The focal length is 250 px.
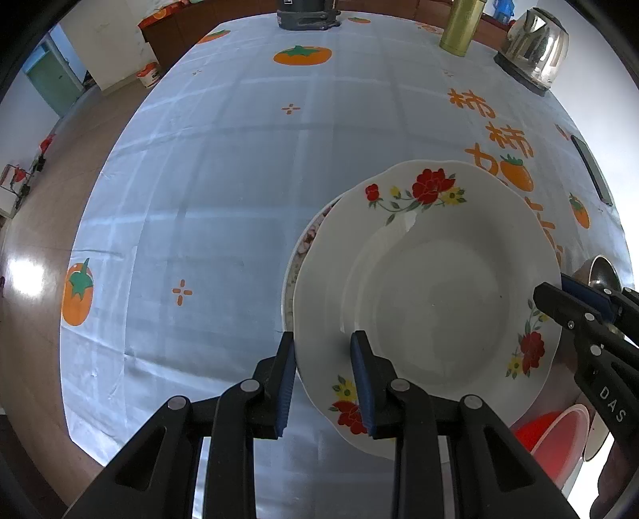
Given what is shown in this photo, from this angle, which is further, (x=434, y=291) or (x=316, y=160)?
(x=316, y=160)

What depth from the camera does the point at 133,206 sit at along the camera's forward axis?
8.04 inches

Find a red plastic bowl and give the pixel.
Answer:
(556, 436)

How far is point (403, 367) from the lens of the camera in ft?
0.430

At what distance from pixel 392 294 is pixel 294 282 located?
2.24 inches

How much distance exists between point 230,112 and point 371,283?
25.9 cm

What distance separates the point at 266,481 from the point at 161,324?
15.7cm

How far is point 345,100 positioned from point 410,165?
0.183m

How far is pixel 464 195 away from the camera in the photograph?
0.125 m

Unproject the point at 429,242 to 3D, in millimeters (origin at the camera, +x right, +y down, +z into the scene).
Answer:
(66, -20, 140)

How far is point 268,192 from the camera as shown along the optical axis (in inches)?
7.86

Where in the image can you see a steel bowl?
[602,272]

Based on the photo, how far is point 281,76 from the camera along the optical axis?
0.815ft

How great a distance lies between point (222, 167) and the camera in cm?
20.9

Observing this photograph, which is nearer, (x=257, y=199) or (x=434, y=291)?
(x=434, y=291)

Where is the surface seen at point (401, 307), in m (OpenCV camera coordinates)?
(0.047, 0.019, 0.137)

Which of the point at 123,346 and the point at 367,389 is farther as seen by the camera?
the point at 123,346

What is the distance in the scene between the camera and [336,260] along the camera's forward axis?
4.84 inches

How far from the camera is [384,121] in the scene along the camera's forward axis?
22.1 cm
